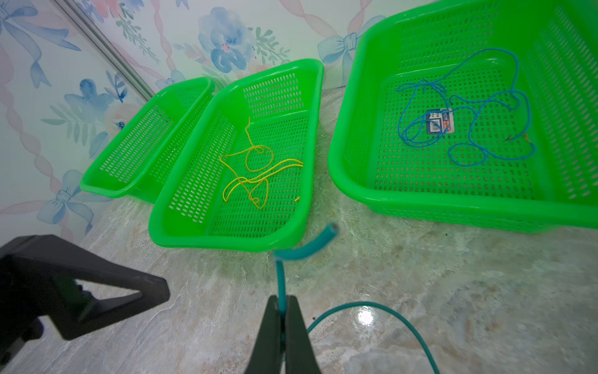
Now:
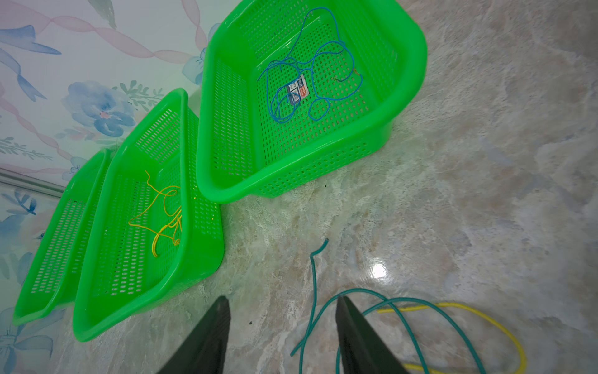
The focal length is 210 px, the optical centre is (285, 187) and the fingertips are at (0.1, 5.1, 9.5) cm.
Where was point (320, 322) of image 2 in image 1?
[399, 364]
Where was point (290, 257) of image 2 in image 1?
[380, 282]
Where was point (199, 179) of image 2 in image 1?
[332, 168]
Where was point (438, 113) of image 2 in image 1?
out of view
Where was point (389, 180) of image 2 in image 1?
[536, 271]
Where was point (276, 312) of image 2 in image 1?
[348, 325]
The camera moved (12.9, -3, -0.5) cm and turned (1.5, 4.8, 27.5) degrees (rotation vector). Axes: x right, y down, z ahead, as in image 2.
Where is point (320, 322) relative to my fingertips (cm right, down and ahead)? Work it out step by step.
Same point in image 1: (399, 364)
Lens distortion: small
Corrected for the turn = (399, 364) rotated by (-1.5, -4.8, -27.5) degrees = (446, 297)
Disparity in x = 446 - 320 = 126 px
Pixels from centre = 446 - 285 = 161 px
Depth = (focal length * move right - pixels from centre * move ahead) / disparity = (210 * 12.9 - 161 * (-0.5)) / 126 = (2709 - (-80.5)) / 126 = 2789.5 / 126 = 22.1 cm
Right of the camera ~ 3.6 cm
Down from the camera ~ 13.3 cm
Offset = (right, down, depth) - fingertips = (3.6, 13.3, 22.1) - (0.1, 5.1, 9.5) = (3.5, 8.2, 12.6) cm
If I closed now, would that point be between the fingertips? no
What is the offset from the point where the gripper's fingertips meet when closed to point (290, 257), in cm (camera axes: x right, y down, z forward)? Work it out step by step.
Same point in image 1: (380, 282)
Lens distortion: small
Corrected for the turn = (380, 282) rotated by (-1.5, -4.8, -27.5) degrees = (394, 235)
Disparity in x = 394 - 290 = 104 px
Pixels from centre = 394 - 285 = 109 px
Depth = (focal length * move right - pixels from centre * move ahead) / disparity = (210 * 12.9 - 109 * (-0.5)) / 104 = (2709 - (-54.5)) / 104 = 2763.5 / 104 = 26.6 cm
Right of the camera ~ 0.6 cm
Down from the camera ~ 8.3 cm
Offset = (right, down, depth) - fingertips = (0.6, 8.3, 26.6) - (0.1, 5.1, 9.5) = (0.5, 3.2, 17.1) cm
If I closed now, would that point be between the fingertips? no
